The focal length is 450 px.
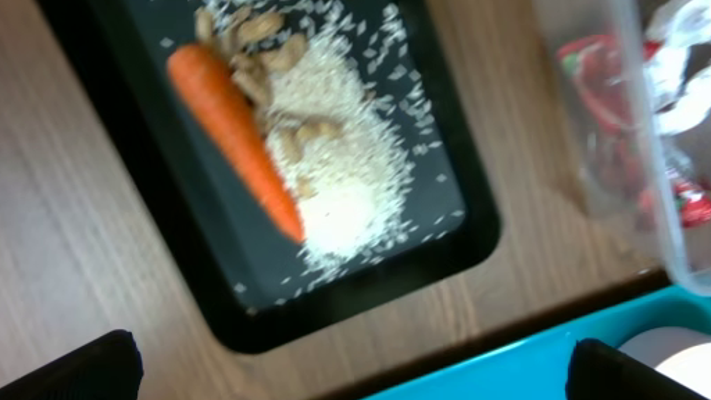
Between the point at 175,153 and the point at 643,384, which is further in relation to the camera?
the point at 175,153

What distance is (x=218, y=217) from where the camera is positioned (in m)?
0.293

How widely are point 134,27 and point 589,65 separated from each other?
261mm

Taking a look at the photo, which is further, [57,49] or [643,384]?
[57,49]

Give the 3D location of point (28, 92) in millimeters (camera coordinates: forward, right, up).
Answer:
(274, -201, 66)

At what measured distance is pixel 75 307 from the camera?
30.3cm

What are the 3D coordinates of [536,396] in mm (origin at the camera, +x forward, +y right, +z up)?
(337, 136, -148)

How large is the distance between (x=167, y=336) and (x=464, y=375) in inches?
8.40

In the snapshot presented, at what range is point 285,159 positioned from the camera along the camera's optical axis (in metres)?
0.272

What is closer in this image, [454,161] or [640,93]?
[640,93]

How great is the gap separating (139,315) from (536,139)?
11.60 inches

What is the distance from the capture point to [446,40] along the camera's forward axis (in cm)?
28.5

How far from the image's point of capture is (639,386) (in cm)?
7.3

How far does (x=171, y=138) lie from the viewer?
0.280m

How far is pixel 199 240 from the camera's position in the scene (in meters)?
0.291

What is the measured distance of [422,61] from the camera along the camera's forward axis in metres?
0.278

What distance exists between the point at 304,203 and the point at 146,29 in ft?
0.460

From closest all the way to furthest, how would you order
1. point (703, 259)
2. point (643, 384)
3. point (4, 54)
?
point (643, 384) < point (703, 259) < point (4, 54)

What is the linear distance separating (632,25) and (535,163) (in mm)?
120

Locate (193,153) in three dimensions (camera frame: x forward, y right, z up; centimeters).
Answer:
(28.3, -10.2, 2.9)

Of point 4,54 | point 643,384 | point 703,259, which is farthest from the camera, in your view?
point 4,54

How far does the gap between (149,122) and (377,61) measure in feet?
0.478

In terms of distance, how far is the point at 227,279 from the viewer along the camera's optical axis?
300 mm
